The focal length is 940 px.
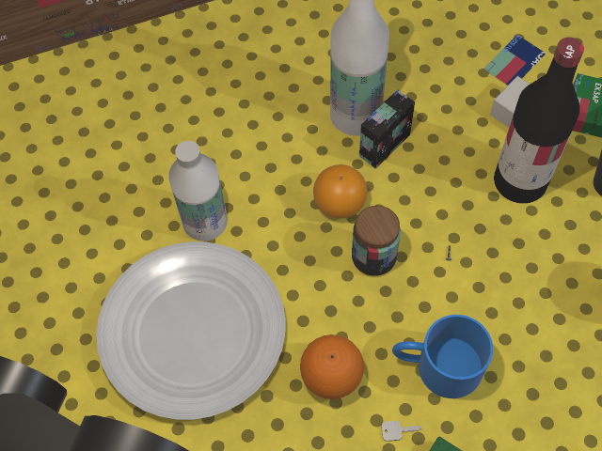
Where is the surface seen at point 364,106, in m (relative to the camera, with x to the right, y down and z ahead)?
(0.088, -0.165, 1.298)

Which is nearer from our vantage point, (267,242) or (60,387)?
(60,387)

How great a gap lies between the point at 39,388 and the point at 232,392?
44.3 cm

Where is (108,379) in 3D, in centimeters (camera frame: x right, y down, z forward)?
(-24.3, 19.4, 118.1)

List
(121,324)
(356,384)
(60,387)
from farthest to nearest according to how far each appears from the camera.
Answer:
(121,324)
(356,384)
(60,387)

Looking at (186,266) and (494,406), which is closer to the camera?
(494,406)

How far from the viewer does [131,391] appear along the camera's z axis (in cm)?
117.7

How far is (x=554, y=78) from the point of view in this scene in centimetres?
108.8

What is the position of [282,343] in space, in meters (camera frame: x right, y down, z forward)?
(-0.023, 0.151, 1.197)

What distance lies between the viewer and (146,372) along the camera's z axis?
120.0cm

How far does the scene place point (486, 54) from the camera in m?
1.423

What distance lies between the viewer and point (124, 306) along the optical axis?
123.5 cm

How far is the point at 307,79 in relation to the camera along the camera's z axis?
1410mm

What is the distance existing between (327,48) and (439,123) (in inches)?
8.42

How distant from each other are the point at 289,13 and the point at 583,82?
0.460 m

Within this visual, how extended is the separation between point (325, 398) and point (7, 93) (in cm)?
67.2

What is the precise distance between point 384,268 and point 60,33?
1377mm

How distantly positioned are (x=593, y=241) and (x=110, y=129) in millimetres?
706

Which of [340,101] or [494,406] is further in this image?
[340,101]

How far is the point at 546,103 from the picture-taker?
1119mm

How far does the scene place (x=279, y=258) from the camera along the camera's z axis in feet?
4.188

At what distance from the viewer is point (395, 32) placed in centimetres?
144.7

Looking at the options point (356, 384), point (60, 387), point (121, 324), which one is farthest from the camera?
point (121, 324)
